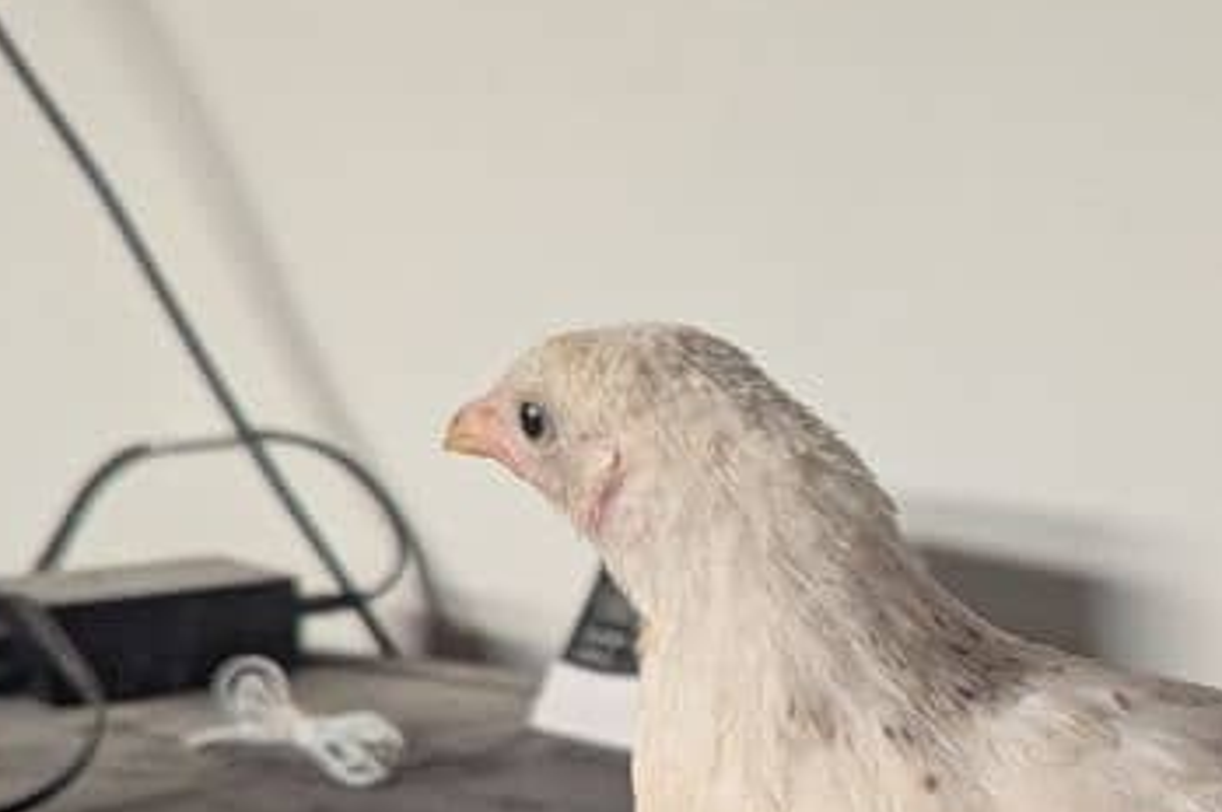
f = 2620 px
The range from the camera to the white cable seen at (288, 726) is 662 millimeters.
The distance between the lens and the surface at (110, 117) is 797 millimeters.
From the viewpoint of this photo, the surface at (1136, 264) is 640 millimeters away.
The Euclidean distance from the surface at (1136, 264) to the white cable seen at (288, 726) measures 242 millimeters.
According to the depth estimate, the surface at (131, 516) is 841 millimeters from the camera.
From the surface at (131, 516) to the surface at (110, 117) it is 127 millimeters.
